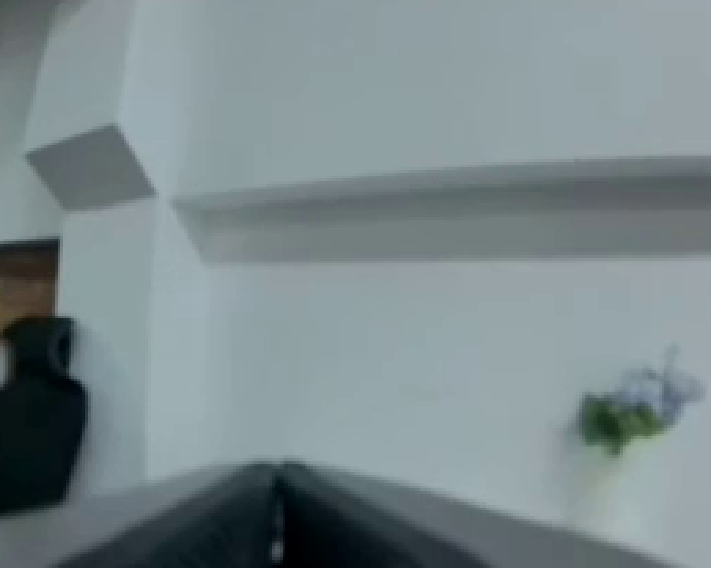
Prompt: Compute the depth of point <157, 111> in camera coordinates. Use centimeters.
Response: Depth: 88.5 centimeters.

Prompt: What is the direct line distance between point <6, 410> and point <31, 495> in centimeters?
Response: Estimated: 26.1 centimeters.

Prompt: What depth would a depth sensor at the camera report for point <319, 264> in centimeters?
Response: Looks like 97.6 centimeters.

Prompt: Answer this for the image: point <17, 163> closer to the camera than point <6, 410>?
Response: no

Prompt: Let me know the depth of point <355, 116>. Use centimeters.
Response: 80.3 centimeters.

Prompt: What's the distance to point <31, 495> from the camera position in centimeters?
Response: Estimated at 76.8 centimeters.

